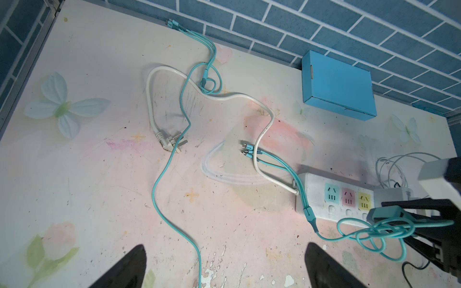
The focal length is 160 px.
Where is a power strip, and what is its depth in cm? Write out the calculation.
Position in the image: (338, 200)
Edges: (328, 220), (339, 180)
Size in pixels = √((339 − 328)² + (220 − 180)²) = 41 px
True size ≈ 7.9 cm
Distance = focal length × true size ÷ size in pixels = 160 × 7.9 ÷ 41 = 30.8 cm
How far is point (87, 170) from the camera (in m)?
0.254
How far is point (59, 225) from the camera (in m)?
0.230
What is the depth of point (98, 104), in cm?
28.1
